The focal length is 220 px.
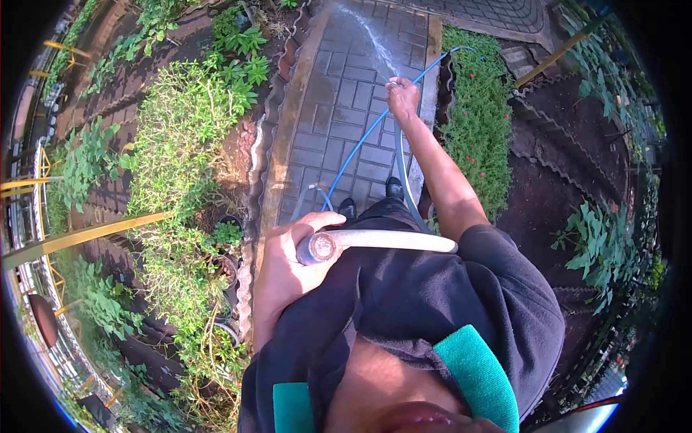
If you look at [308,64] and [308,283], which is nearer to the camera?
[308,283]

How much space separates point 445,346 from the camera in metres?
0.121

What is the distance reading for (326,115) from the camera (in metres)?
1.231

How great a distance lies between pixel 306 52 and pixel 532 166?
176.9cm

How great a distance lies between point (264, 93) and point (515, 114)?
73.47 inches

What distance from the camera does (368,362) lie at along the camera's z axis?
15.3 centimetres

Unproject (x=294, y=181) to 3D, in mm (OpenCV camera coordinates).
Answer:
(-264, -185, 1318)

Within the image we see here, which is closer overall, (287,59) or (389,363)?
(389,363)

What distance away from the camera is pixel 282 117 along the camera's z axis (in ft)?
4.077

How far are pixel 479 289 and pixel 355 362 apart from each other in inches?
5.05

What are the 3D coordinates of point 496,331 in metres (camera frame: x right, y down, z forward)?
(0.129, 0.098, 0.126)

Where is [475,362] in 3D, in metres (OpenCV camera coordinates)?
(0.093, 0.101, 0.101)

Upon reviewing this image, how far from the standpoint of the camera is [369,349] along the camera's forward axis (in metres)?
0.161

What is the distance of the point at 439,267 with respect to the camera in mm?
197

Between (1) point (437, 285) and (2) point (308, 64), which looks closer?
(1) point (437, 285)

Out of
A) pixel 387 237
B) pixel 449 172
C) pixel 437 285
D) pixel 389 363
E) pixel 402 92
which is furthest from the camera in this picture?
pixel 402 92

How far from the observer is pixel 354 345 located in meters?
0.166

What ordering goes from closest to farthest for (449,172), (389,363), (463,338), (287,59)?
(463,338), (389,363), (449,172), (287,59)

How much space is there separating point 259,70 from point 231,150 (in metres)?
0.535

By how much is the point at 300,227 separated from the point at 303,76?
1318mm

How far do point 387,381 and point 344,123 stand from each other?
1.276m

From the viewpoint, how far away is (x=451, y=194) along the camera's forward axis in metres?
0.333

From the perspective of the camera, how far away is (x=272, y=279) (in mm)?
215
